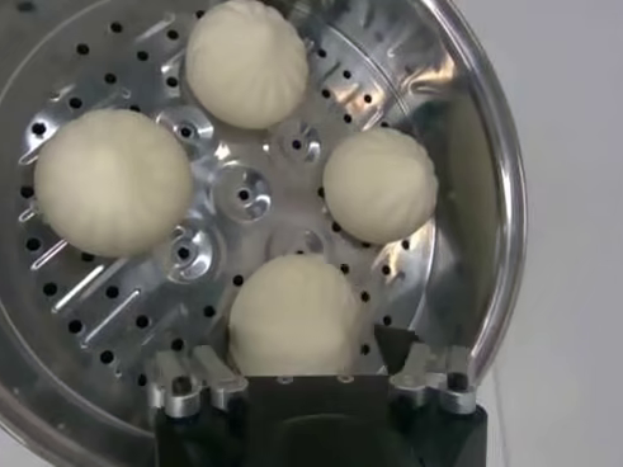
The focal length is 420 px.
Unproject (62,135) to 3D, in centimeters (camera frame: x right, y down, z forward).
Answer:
(-11.6, -4.6, 18.9)

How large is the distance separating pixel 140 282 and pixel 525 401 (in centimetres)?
31.2

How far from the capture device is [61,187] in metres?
0.182

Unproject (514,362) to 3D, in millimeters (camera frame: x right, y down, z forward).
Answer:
(165, 105, 351)

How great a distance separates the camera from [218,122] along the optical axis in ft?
0.828

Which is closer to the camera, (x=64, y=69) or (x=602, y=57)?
(x=64, y=69)

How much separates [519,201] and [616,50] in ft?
0.870

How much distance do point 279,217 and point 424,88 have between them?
12.2 cm

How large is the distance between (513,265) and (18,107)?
27.3 centimetres

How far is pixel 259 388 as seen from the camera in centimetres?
15.5

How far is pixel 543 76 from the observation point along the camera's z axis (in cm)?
40.4

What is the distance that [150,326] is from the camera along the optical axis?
21.9cm

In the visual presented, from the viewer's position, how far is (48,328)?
0.199 metres

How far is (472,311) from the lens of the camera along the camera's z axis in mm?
233

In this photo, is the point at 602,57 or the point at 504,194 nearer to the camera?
the point at 504,194

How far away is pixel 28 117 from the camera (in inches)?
8.43

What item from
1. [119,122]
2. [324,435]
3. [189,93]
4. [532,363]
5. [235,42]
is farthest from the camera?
[532,363]

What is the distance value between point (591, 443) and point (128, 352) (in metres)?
0.369

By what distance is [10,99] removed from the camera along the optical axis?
0.691ft

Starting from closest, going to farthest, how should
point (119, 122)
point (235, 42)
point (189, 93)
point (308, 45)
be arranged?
1. point (119, 122)
2. point (235, 42)
3. point (189, 93)
4. point (308, 45)

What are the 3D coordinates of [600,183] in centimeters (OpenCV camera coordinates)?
(25.7, -4.4, 38.7)

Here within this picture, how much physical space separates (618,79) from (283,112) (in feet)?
1.085

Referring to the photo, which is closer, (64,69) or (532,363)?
(64,69)
